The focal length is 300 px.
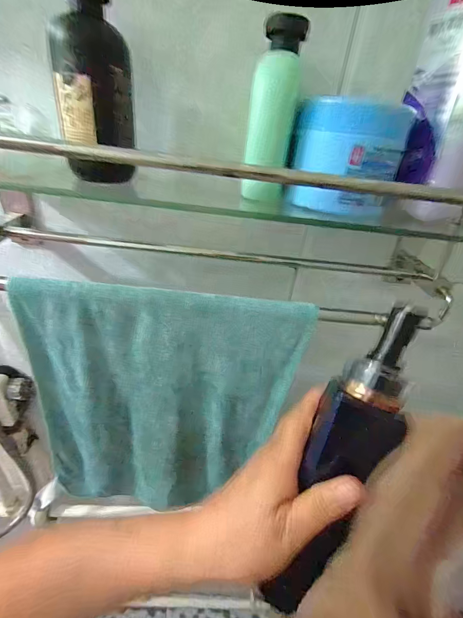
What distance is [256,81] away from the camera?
25.3cm

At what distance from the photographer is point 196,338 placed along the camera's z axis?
332 mm

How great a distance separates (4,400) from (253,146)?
534 mm

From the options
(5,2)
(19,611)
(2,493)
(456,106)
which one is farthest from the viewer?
(2,493)

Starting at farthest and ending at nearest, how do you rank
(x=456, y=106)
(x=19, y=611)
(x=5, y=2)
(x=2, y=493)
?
1. (x=2, y=493)
2. (x=5, y=2)
3. (x=456, y=106)
4. (x=19, y=611)

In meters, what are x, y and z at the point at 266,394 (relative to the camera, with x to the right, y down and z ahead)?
(0.045, 0.111, 0.376)

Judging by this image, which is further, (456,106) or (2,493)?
(2,493)

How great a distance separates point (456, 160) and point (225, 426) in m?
0.386

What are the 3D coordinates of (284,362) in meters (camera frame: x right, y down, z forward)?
(0.063, 0.064, 0.350)

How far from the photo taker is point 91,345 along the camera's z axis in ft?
1.111

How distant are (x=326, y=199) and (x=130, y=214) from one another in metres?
0.233

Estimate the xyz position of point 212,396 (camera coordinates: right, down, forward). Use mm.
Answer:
(-24, 113, 376)

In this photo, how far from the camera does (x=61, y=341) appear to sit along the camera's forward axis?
0.333 meters

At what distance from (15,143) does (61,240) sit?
0.156 m

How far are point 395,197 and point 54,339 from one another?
0.389 meters

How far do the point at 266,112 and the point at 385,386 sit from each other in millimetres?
244

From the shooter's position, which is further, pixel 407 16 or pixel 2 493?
pixel 2 493

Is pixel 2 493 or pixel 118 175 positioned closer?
pixel 118 175

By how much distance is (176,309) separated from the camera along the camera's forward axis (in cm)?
31.1

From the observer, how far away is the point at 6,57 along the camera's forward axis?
1.054 ft

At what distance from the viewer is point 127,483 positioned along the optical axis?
19.35 inches

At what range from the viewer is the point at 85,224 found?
390 mm

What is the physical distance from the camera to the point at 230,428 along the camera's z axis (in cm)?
40.1
